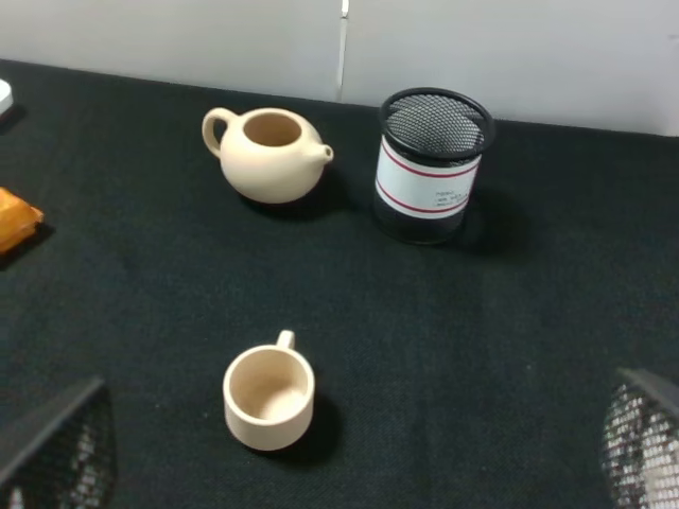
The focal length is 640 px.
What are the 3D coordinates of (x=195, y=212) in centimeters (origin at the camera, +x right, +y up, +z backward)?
(-12.1, 3.6, -53.5)

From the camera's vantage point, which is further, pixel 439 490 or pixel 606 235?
pixel 606 235

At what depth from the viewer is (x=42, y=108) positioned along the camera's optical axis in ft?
2.008

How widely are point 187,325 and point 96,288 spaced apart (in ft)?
0.245

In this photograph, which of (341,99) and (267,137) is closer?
(267,137)

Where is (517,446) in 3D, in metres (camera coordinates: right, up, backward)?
(0.112, -0.122, -0.415)

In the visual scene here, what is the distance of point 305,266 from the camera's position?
505 millimetres

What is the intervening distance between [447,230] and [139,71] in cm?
36.5

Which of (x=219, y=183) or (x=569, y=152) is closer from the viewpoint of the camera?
(x=219, y=183)

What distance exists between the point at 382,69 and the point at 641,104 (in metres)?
0.263

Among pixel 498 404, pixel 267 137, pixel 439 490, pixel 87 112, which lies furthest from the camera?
pixel 87 112

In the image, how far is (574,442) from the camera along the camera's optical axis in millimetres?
422

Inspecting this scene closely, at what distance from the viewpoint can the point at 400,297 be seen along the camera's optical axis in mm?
493

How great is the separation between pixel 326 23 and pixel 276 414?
1.255 feet

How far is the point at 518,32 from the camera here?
0.613m

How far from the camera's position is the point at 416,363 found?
45.2 centimetres

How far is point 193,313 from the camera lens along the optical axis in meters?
0.465

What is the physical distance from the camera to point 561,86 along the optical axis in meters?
0.649

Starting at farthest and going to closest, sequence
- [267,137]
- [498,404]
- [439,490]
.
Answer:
1. [267,137]
2. [498,404]
3. [439,490]

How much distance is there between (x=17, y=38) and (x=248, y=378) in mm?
464

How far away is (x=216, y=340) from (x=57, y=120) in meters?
0.297

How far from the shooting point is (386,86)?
0.660 m

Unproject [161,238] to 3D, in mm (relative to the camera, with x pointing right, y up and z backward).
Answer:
(-142, 14, -512)
